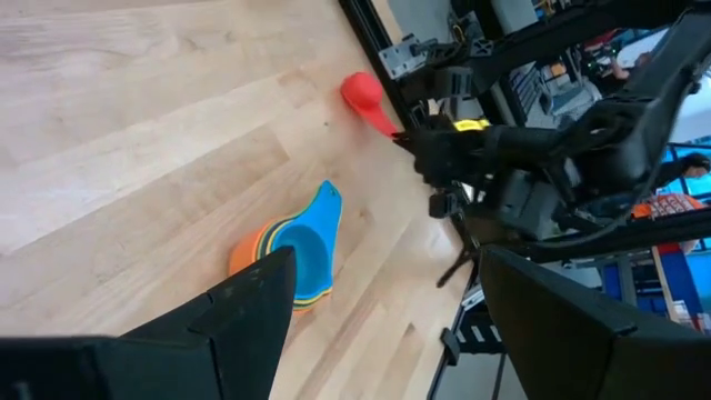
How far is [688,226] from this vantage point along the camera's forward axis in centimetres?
51.2

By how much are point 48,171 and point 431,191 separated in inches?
21.38

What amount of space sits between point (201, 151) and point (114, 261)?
12.2 cm

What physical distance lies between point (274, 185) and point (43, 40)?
8.51 inches

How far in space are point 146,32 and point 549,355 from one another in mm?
389

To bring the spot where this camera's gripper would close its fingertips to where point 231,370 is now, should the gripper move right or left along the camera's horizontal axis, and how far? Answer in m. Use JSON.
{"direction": "left", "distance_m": 0.033}

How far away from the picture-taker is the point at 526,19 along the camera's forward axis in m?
0.953

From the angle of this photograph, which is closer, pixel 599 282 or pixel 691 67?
pixel 691 67

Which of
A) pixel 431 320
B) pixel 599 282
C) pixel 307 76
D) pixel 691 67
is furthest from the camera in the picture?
pixel 599 282

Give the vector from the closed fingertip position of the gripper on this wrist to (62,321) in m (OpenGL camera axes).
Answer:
(-0.202, -0.058, -0.122)

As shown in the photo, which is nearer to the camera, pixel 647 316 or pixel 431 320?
pixel 647 316

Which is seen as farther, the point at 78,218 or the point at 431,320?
the point at 431,320

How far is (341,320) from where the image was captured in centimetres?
41.4

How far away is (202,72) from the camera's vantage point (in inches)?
14.10

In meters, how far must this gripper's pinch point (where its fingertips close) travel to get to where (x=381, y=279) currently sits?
0.388

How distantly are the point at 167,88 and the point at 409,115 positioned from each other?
1.353ft

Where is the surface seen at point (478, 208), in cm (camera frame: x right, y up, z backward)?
(11.7, -0.5, -35.1)

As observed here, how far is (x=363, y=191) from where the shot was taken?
510 mm

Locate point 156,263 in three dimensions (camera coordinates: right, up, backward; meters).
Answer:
(-0.160, -0.048, -0.282)

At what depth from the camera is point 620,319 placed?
6.3cm

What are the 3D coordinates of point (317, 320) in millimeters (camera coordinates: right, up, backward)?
(-45, -127, -388)

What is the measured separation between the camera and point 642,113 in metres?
0.299

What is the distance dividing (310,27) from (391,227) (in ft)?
1.024

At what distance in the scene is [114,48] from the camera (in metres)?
0.300

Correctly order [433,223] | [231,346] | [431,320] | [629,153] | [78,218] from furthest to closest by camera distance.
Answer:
[433,223] > [431,320] > [629,153] > [78,218] > [231,346]

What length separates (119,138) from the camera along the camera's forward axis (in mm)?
285

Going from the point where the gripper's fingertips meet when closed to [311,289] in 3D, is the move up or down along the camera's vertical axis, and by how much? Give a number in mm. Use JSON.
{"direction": "down", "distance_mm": 55}
